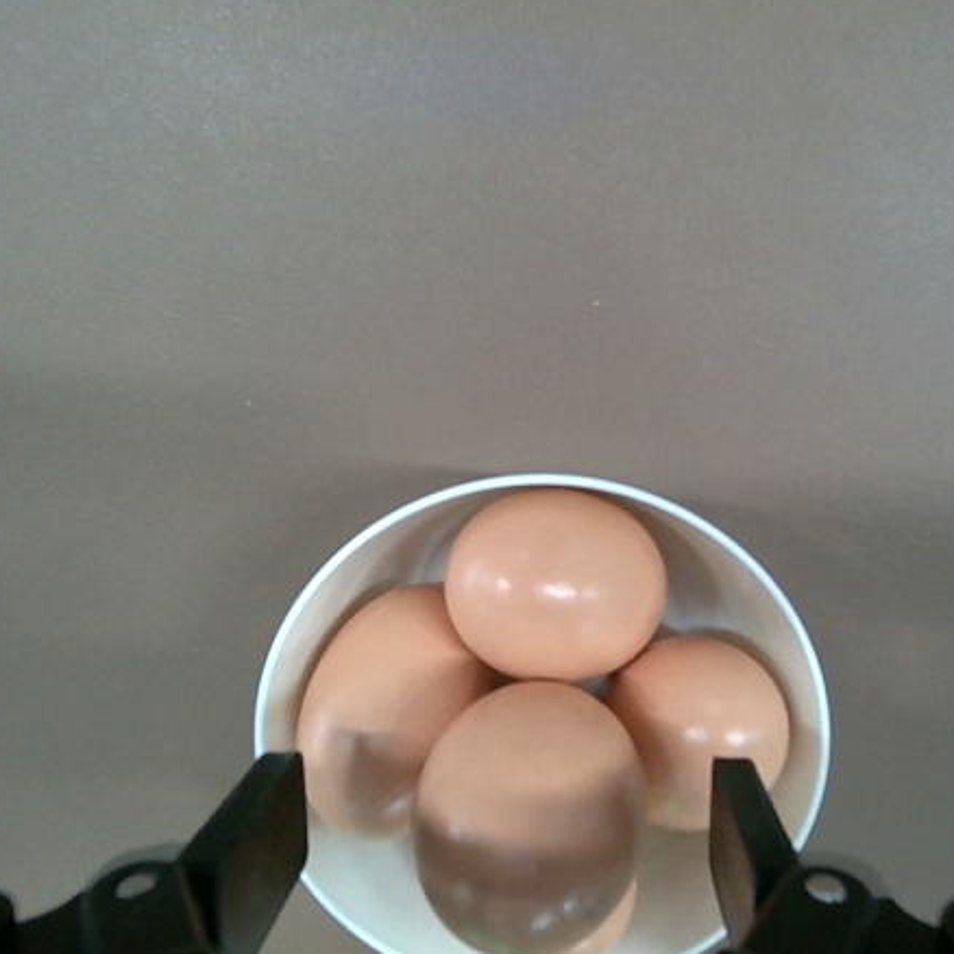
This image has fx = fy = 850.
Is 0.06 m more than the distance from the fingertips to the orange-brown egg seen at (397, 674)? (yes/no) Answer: Yes.
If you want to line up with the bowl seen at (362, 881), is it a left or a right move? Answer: Left.
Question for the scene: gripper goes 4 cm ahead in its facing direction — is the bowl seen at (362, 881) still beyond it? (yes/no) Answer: No.
